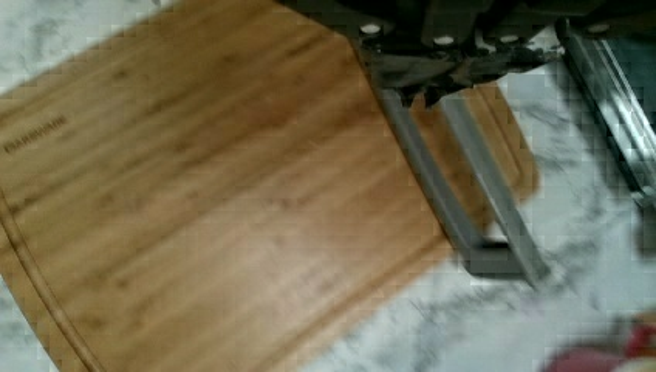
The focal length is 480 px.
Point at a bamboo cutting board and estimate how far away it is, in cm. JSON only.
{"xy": [220, 223], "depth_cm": 38.2}
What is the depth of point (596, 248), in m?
0.446
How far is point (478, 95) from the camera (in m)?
0.431
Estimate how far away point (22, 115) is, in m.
0.370
